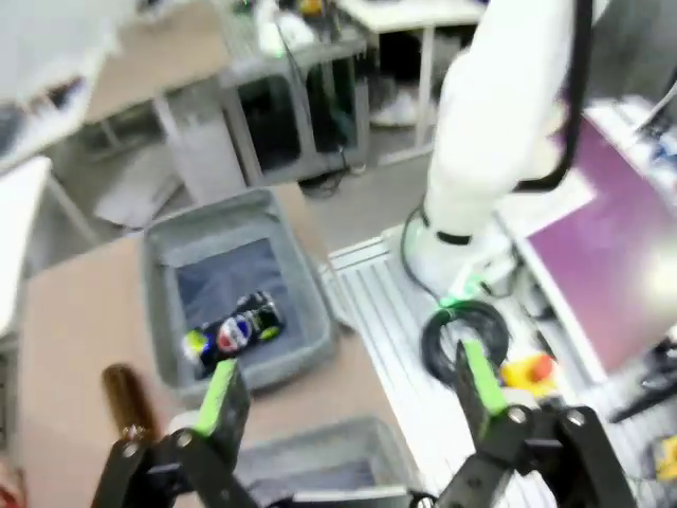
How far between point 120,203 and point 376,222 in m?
1.425

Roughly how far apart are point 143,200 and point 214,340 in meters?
1.732

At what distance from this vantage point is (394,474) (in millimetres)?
362

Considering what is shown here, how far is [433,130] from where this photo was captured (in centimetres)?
207.9

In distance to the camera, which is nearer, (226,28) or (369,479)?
(369,479)

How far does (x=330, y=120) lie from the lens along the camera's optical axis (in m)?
1.828

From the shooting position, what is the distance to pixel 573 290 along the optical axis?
61.9 cm

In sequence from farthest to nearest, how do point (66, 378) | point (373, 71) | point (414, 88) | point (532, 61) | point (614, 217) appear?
point (414, 88)
point (373, 71)
point (614, 217)
point (66, 378)
point (532, 61)

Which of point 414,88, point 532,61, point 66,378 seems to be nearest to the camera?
point 532,61

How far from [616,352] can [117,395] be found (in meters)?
0.794

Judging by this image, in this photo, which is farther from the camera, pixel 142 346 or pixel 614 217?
pixel 614 217

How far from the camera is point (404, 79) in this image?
2113 millimetres

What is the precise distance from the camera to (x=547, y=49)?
0.312 meters

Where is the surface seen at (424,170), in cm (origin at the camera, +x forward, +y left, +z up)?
(193.3, -44.8, 46.8)

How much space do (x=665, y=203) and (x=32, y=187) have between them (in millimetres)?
1554

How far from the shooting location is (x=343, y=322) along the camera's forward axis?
0.529 metres

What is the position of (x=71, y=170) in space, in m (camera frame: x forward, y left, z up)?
(2.162, 1.867, 0.624)

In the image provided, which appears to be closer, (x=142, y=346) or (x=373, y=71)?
(x=142, y=346)

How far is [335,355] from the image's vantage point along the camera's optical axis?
506 millimetres

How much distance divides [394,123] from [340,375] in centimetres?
182.4

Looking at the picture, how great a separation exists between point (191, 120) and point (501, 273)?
140.0 centimetres

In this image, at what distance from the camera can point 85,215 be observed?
74.55 inches

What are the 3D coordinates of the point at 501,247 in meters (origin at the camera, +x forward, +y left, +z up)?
(0.667, -0.302, 0.025)
